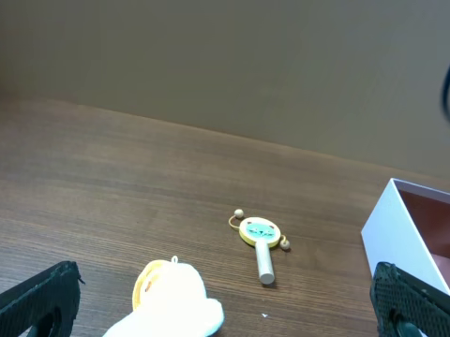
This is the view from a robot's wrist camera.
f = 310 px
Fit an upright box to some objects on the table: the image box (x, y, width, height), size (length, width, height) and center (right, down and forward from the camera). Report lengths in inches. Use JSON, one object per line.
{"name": "rattle drum toy", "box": [229, 209, 61, 76], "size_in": [3.9, 2.3, 0.7], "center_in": [1.9, 3.4, 13.6]}

